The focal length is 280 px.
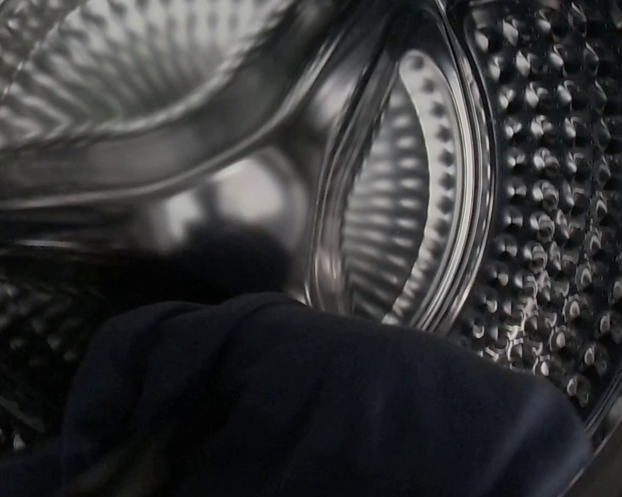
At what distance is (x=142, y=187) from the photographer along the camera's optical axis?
129mm

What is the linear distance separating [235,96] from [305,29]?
6.9 cm

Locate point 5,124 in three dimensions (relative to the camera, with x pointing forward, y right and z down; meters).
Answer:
(0.096, -0.170, -0.080)

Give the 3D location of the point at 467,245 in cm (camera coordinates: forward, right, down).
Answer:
(28.9, 16.5, -0.5)

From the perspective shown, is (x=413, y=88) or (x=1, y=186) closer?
(x=1, y=186)

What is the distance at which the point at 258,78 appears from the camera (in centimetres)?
14.5

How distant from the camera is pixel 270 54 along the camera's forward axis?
14.7cm

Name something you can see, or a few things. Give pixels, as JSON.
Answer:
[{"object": "drum", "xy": [131, 70]}]

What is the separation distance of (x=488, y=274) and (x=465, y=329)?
0.201 ft

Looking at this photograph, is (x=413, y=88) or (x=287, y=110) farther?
(x=413, y=88)

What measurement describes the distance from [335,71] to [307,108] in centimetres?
3.6

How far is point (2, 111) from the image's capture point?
3.71 inches

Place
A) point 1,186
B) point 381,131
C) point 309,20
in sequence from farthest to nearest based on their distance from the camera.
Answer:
point 381,131, point 309,20, point 1,186

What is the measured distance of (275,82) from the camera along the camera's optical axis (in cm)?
14.8

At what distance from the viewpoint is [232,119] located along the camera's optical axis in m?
0.142

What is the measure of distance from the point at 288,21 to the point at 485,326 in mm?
309

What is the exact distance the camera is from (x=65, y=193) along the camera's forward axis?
0.375 feet

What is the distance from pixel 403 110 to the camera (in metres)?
0.215
